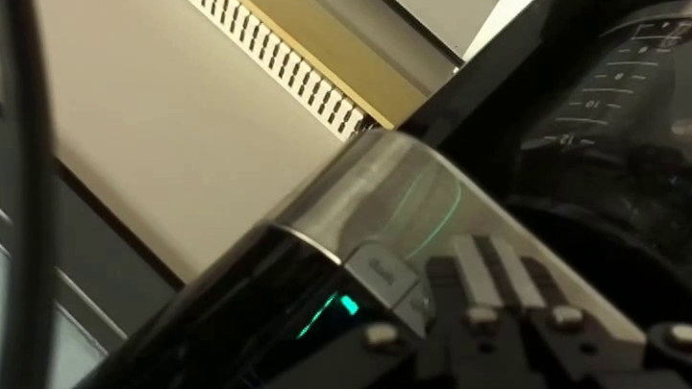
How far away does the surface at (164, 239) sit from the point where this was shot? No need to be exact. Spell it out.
fifty-five centimetres
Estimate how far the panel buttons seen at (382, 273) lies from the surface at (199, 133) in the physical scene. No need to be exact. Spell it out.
forty-six centimetres
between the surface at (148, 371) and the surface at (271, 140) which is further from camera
the surface at (271, 140)
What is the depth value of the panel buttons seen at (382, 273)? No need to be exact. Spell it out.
seventeen centimetres
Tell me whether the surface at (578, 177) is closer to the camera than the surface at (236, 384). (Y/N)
N
